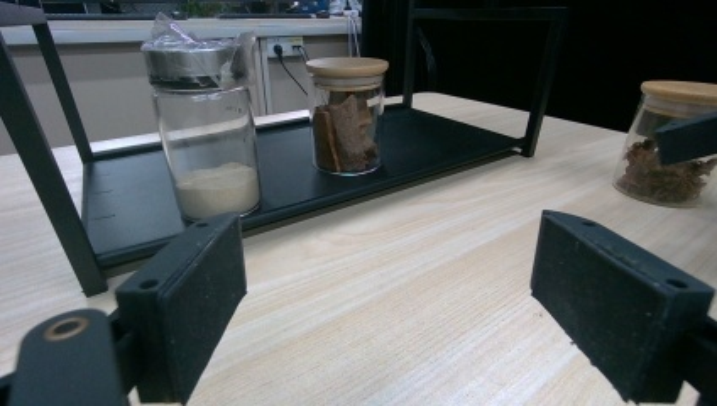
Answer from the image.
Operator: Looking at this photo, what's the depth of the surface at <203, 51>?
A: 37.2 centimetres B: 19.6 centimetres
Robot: B: 19.6 centimetres
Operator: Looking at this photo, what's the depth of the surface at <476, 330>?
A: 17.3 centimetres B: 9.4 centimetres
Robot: A: 17.3 centimetres
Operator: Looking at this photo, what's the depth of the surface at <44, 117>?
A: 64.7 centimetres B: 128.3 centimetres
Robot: B: 128.3 centimetres
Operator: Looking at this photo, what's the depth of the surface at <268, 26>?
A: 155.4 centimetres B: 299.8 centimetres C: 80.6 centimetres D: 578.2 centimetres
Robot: A: 155.4 centimetres
